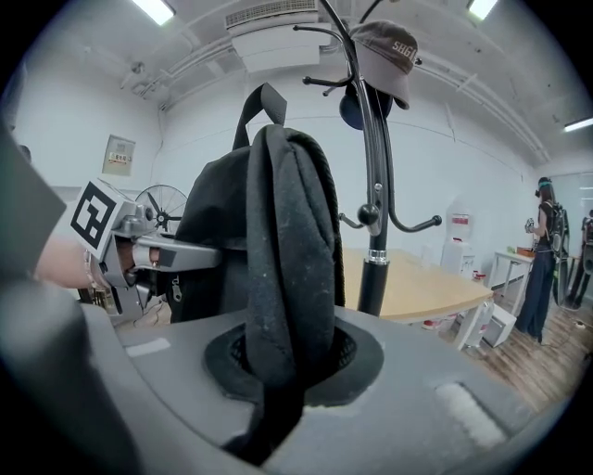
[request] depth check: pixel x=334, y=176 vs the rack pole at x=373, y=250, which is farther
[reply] Pixel x=334, y=176.
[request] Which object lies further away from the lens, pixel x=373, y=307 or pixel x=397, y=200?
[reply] Pixel x=397, y=200.
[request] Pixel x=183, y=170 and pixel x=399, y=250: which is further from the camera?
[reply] Pixel x=183, y=170.
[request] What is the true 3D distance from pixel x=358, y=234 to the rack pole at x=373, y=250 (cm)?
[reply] 115 cm.
